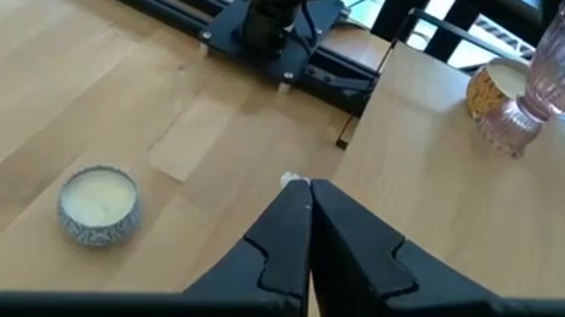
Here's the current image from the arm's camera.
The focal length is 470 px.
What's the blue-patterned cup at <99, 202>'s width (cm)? 6.1
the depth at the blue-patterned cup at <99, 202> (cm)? 36.6
